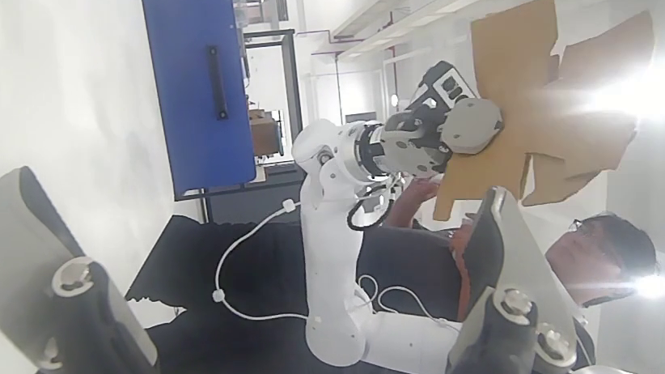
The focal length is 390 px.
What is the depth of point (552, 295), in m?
0.09
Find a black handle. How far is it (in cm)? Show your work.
Position in the image: (211, 48)
Opposite edges: (211, 45), (223, 120)
Apparent size = √((223 − 211)² + (120 − 45)²) = 76 px
Actual size ≈ 13.8 cm
Distance from the camera = focal length × actual size / apparent size = 390 × 13.8 / 76 = 70.8 cm
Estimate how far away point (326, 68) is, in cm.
740.4
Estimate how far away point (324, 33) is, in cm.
728.3
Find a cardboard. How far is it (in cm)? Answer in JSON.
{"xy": [542, 93], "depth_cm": 28.7}
